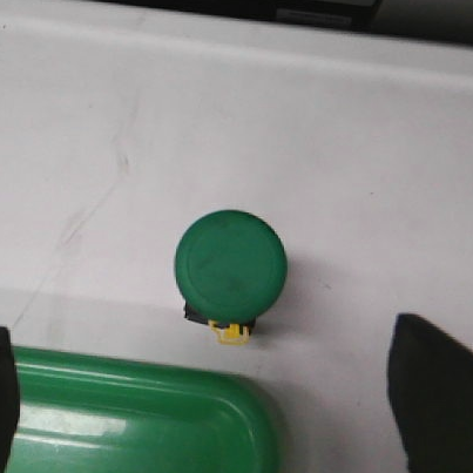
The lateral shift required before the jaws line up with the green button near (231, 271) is 0.9 centimeters to the right.
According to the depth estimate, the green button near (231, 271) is 18.4 centimeters from the camera.
